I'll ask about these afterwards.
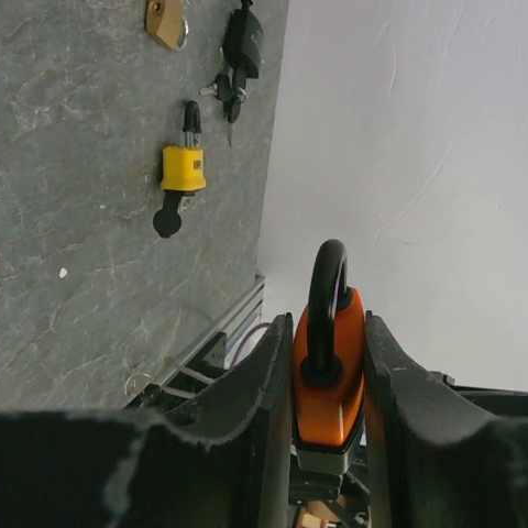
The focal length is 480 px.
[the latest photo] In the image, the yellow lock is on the left.
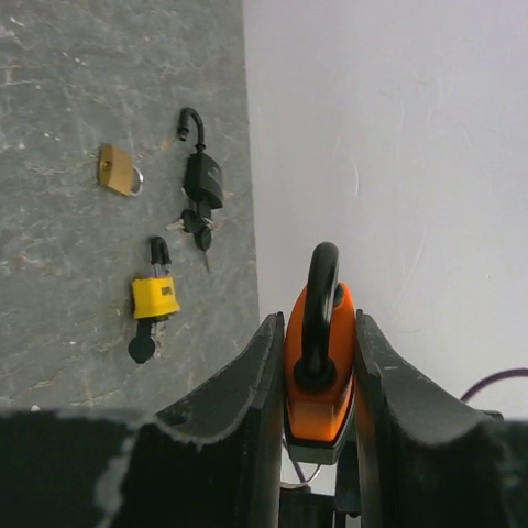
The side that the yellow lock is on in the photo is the left.
